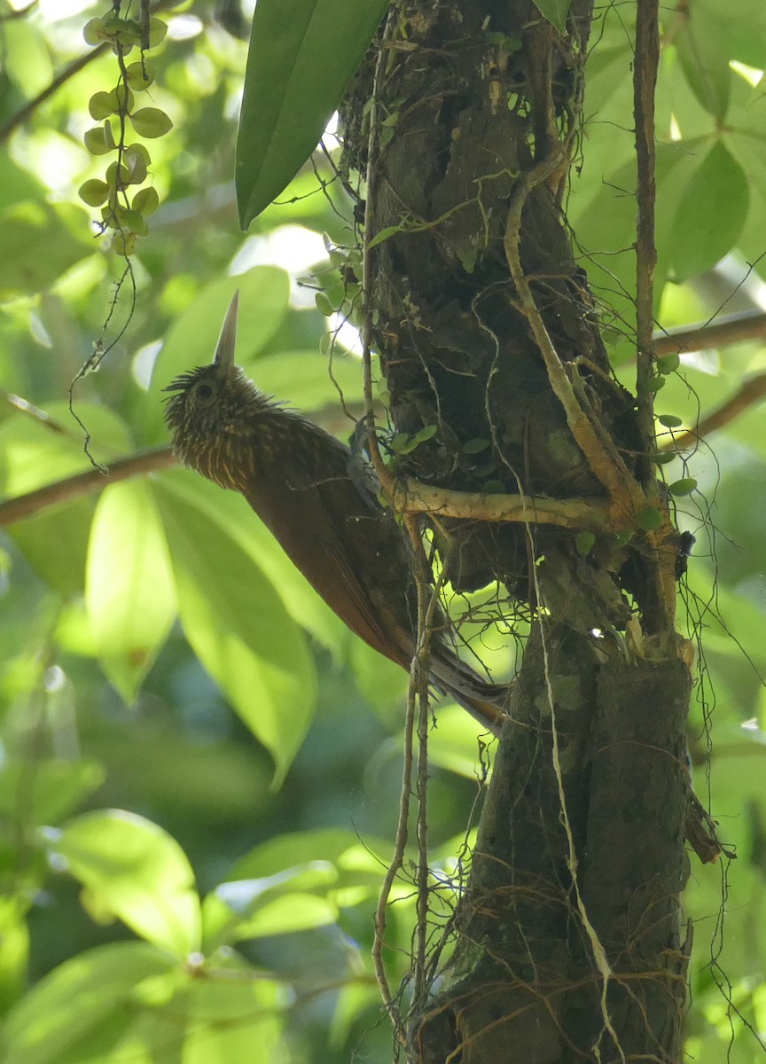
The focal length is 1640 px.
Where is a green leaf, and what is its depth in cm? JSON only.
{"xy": [240, 629], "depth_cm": 82.1}
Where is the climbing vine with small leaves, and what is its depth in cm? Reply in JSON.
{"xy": [121, 126], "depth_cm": 61.6}
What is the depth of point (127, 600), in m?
0.88
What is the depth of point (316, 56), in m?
0.52
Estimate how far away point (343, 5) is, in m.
0.52
